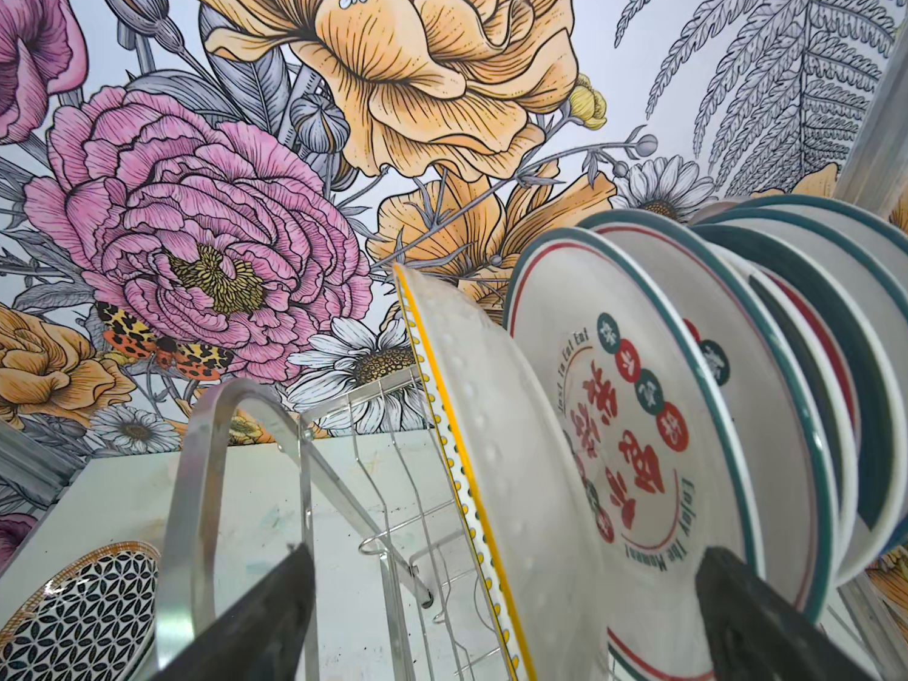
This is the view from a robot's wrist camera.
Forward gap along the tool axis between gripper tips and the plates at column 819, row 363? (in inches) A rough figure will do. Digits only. 2
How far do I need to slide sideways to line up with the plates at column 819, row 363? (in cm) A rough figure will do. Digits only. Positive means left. -11
